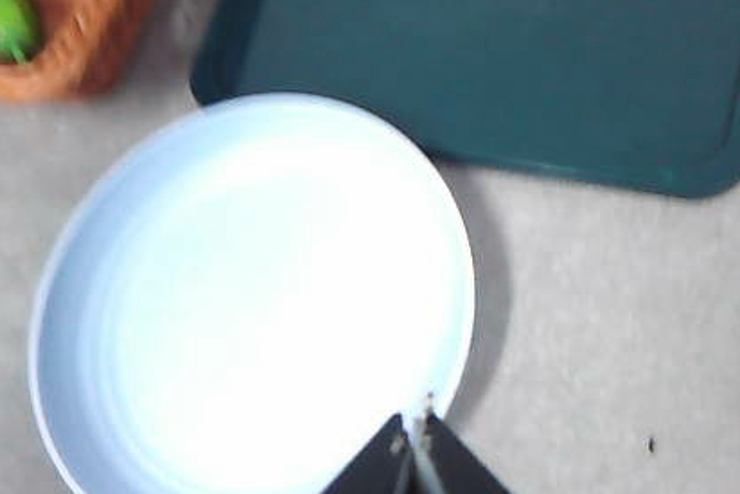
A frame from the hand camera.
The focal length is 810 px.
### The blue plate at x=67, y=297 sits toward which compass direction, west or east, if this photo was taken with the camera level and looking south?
East

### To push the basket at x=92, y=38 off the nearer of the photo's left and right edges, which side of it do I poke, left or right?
Right

